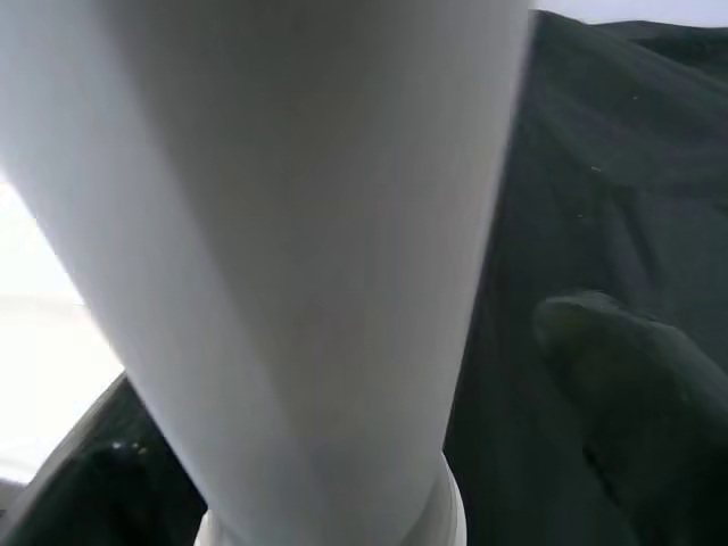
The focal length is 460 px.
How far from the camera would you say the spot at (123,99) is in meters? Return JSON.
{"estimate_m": 0.060}
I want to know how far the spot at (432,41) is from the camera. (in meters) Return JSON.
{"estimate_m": 0.087}
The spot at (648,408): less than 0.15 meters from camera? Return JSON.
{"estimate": true}
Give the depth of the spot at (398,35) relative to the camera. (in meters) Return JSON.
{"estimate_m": 0.069}
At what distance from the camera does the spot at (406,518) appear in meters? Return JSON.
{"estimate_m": 0.068}
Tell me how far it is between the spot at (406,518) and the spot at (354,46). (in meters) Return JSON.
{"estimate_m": 0.065}
